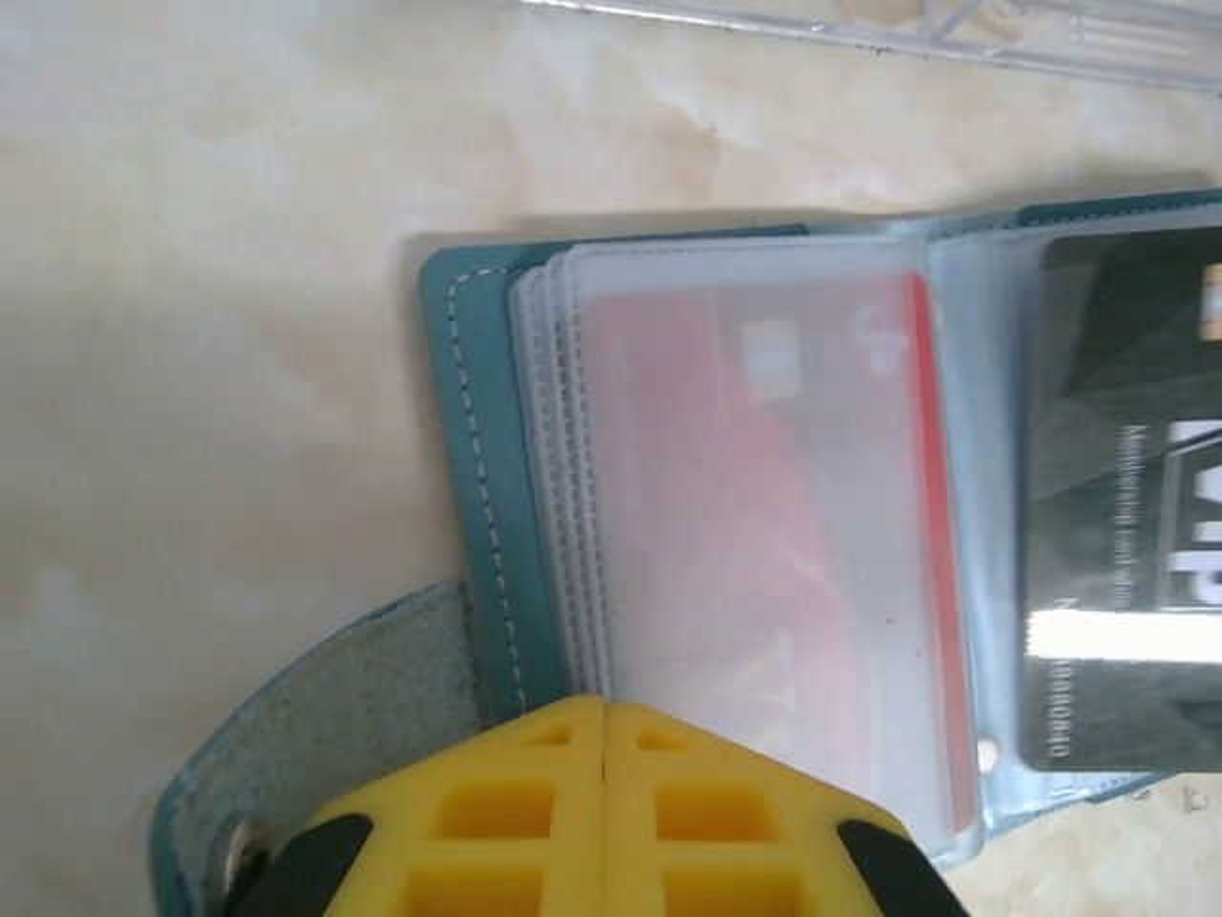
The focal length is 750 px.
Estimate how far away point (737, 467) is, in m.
0.100
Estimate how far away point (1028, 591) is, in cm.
11.7
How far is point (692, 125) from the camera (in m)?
0.109
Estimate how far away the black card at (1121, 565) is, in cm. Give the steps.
Physical size ≈ 8.5 cm
Edge pixels: (1121, 235), (1121, 770)
Apparent size = 770 − 235 = 535 px
Distance = focal length × physical size ÷ apparent size = 750 × 8.5 ÷ 535 = 11.9 cm
